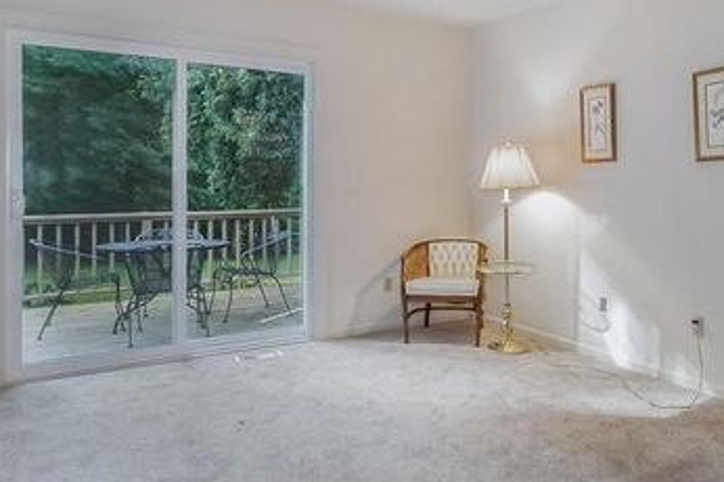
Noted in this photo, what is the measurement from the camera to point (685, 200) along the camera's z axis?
346 cm

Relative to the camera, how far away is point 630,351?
388cm

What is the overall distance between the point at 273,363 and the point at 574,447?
212 centimetres

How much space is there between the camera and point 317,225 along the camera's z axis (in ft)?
16.0

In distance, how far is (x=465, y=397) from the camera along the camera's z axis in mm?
3492

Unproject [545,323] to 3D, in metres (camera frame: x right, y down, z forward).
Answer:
(1.31, 0.59, 4.64)

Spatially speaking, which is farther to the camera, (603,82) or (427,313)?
(427,313)

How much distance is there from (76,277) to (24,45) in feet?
4.48

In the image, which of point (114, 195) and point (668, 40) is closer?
point (668, 40)

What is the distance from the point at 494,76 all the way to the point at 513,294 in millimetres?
1691

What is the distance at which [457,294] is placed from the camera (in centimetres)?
461

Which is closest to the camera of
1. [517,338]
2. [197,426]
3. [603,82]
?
[197,426]

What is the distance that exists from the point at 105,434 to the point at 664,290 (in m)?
2.91

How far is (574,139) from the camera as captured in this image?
14.0ft

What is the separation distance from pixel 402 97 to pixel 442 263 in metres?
1.31

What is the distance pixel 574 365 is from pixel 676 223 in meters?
1.10

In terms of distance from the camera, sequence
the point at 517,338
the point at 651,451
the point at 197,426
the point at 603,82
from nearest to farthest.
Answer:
the point at 651,451 → the point at 197,426 → the point at 603,82 → the point at 517,338

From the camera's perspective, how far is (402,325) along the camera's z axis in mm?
5179

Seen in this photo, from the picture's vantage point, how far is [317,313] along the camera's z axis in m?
4.91

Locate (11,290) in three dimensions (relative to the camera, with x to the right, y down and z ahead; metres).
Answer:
(-1.89, 0.26, 4.10)

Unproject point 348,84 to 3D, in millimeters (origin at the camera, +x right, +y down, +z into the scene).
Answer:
(-78, -1144, 4903)

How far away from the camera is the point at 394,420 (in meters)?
3.21

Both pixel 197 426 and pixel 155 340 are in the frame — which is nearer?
pixel 197 426
